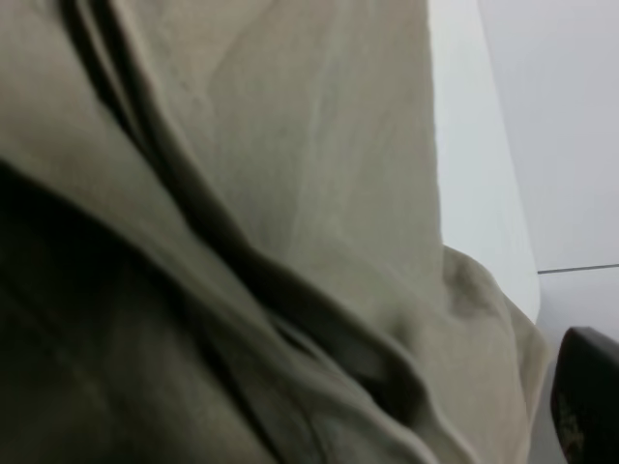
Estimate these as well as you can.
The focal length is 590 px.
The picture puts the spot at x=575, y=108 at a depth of 56.1 cm.
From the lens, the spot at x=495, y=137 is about 55.9 cm away.
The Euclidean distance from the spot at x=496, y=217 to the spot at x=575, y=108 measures 13.6 cm.
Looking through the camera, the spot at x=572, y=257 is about 62.9 cm away.
